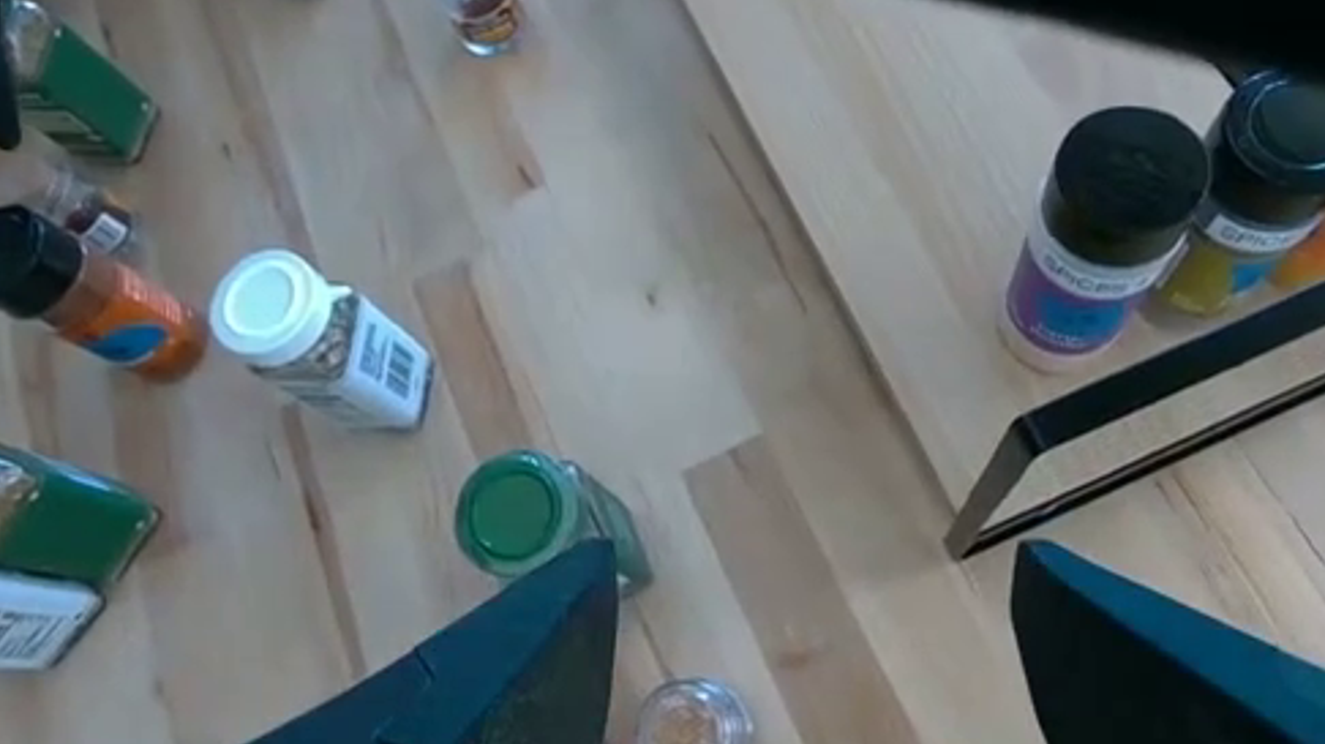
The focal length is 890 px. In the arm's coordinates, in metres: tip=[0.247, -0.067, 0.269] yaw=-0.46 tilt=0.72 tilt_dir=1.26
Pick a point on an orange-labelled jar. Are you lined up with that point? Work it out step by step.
Orange-labelled jar: pixel (25, 268)
Spot straight below the gripper: (852, 695)
Gap right in the picture ≈ -0.340 m
Gap up in the picture ≈ 0.171 m
Picture right, in the arm's axes = (cos(yaw), sin(yaw)) = (cos(-0.46), sin(-0.46)) = (0.896, -0.444)
Picture up, in the arm's axes = (-sin(yaw), cos(yaw)) = (0.444, 0.896)
Move = gap right × picture right + gap up × picture up = -0.340 × (0.896, -0.444) + 0.171 × (0.444, 0.896) = (-0.229, 0.304) m
Goal = tip + move = (0.247, -0.067) + (-0.229, 0.304) = (0.018, 0.237) m
Distance to move = √((-0.229)² + 0.304²) = 0.381 m
Lined up (within 0.02 m)? 0.381 ≥ 0.02, so no
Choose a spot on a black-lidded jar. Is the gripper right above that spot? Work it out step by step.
Black-lidded jar: pixel (1130, 178)
Spot straight below the gripper: (852, 695)
Gap right in the picture ≈ 0.090 m
Gap up in the picture ≈ 0.139 m
Picture right, in the arm's axes = (cos(yaw), sin(yaw)) = (cos(-0.46), sin(-0.46)) = (0.896, -0.444)
Picture up, in the arm's axes = (-sin(yaw), cos(yaw)) = (0.444, 0.896)
Move = gap right × picture right + gap up × picture up = 0.090 × (0.896, -0.444) + 0.139 × (0.444, 0.896) = (0.142, 0.085) m
Goal = tip + move = (0.247, -0.067) + (0.142, 0.085) = (0.389, 0.018) m
Distance to move = √(0.142² + 0.085²) = 0.165 m
Lined up (within 0.02 m)? 0.165 ≥ 0.02, so no
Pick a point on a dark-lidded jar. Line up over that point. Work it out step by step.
Dark-lidded jar: pixel (1293, 134)
Spot straight below the gripper: (852, 695)
Gap right in the picture ≈ 0.141 m
Gap up in the picture ≈ 0.153 m
Picture right, in the arm's axes = (cos(yaw), sin(yaw)) = (cos(-0.46), sin(-0.46)) = (0.896, -0.444)
Picture up, in the arm's axes = (-sin(yaw), cos(yaw)) = (0.444, 0.896)
Move = gap right × picture right + gap up × picture up = 0.141 × (0.896, -0.444) + 0.153 × (0.444, 0.896) = (0.194, 0.074) m
Goal = tip + move = (0.247, -0.067) + (0.194, 0.074) = (0.441, 0.007) m
Distance to move = √(0.194² + 0.074²) = 0.208 m
Lined up before the move (within 0.02 m)? 0.208 ≥ 0.02, so no
